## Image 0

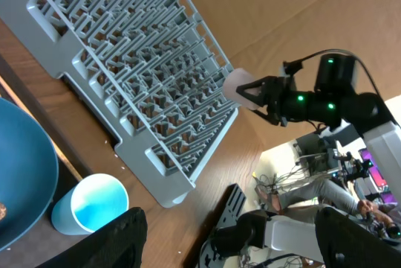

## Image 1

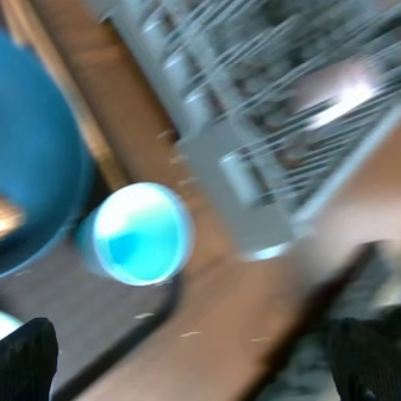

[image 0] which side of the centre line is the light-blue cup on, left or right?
left
